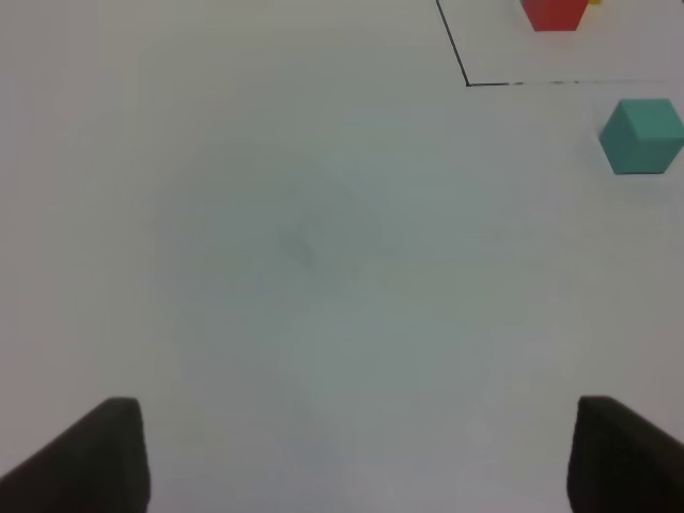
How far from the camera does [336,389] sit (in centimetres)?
35.9

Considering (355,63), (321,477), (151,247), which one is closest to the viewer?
(321,477)

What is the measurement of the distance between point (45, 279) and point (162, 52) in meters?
0.22

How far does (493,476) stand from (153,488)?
170 millimetres

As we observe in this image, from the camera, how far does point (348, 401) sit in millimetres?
356

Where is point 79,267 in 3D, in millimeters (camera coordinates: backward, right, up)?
(-396, -158, -9)

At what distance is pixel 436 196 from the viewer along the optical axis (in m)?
0.45

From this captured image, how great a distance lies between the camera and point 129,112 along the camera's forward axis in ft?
1.56

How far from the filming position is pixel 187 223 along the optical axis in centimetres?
42.0

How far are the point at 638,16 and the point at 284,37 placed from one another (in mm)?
316

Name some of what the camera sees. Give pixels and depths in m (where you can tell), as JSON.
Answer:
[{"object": "thin black-line rectangle", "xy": [457, 55], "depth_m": 0.538}, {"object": "plain matte teal cube", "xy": [641, 135], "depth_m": 0.444}, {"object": "bare white table", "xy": [300, 246], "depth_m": 0.415}, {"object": "template", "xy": [555, 14]}]

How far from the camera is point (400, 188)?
44.9 centimetres

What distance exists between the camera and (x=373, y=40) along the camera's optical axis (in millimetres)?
541

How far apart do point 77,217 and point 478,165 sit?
274mm

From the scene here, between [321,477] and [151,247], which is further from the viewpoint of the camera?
[151,247]

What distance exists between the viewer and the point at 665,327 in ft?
1.30

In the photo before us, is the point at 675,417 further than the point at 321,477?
Yes

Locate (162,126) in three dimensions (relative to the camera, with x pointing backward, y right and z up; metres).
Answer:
(-0.470, -0.128, 0.091)
